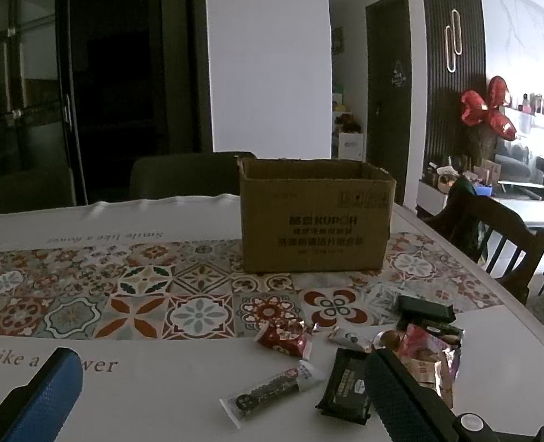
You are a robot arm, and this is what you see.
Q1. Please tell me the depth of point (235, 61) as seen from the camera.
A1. 147.1 cm from the camera.

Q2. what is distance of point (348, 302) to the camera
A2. Close to 45.5 cm.

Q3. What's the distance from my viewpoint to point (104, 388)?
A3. Close to 28.7 cm.

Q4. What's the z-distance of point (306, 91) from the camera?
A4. Maybe 157.9 cm.

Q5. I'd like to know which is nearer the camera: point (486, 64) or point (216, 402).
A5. Point (216, 402) is closer.

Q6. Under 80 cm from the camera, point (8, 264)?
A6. Yes.

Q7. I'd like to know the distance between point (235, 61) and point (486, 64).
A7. Best guess: 235.5 cm.

